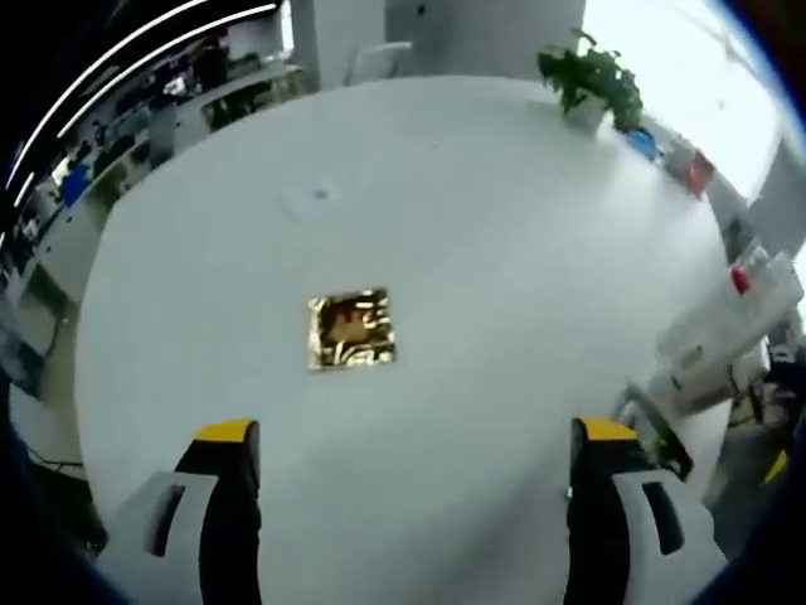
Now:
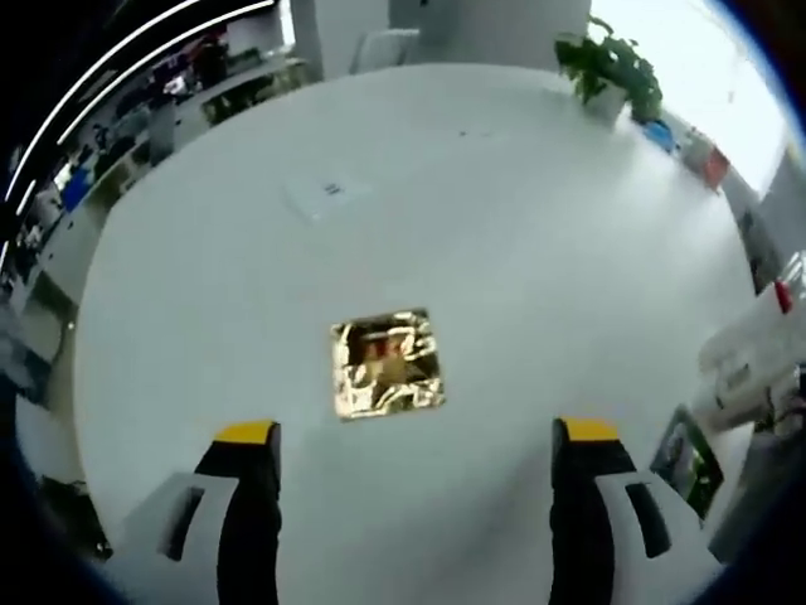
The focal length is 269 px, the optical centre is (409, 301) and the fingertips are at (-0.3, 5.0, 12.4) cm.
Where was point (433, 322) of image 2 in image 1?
[393, 299]
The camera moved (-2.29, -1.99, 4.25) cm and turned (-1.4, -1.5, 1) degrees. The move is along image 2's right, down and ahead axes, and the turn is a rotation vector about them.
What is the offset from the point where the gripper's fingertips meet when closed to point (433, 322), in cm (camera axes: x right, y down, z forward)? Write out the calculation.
In image 1: (393, 299)
Lens distortion: small
With the camera's turn undone = (393, 299) rotated by (1.4, 1.5, -1) degrees = (400, 293)
Disparity in x = 400 − 433 = -33 px
Pixels from centre = 400 − 409 = -9 px
Depth = (focal length × move right − pixels from centre × move ahead) ÷ disparity = (269 × (-2.29) − (-9) × 4.25) ÷ (-33) = (-616.01 − (-38.25)) ÷ (-33) = -577.76 ÷ (-33) = 17.5 cm
Right of the camera = (x − centre x) × depth ÷ focal length = (433 − 409) × 17.5 ÷ 269 = 1.6 cm
Down from the camera = (y − centre y) × depth ÷ focal length = (322 − 301) × 17.5 ÷ 269 = 1.4 cm
From the fingertips = (right, down, depth) − fingertips = (1.6, 1.4, 17.5) − (-0.3, 5.0, 12.4) = (1.9, -3.6, 5.1) cm
Between the fingers? no
